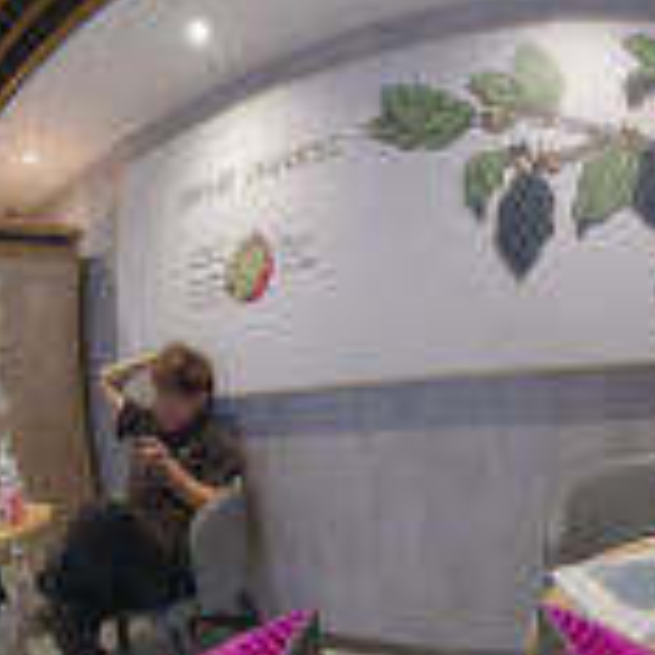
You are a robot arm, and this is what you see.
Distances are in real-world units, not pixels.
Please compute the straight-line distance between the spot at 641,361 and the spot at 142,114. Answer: 2.35 m
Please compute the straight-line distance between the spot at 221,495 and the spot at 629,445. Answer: 1.28 m
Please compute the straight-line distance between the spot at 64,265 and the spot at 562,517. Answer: 2.27 m
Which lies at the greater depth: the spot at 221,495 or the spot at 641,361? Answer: the spot at 221,495
